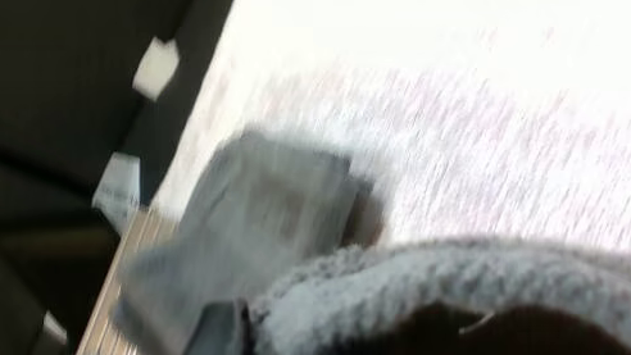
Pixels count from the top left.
(1) Would a person carrying the cloth at (269, 208) over to the small white tag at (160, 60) have to move it toward the right or the left side of the photo? Format: JSON
Solution: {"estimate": "left"}
(2) Thinking about the cloth at (269, 208), would the small white tag need to go farther away from the camera or closer to the camera to end up in the same spot? Format: JSON
Solution: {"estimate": "closer"}
(3) In the camera image, is the cloth at (269, 208) up or down from the small white tag? Format: JSON
Solution: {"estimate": "down"}
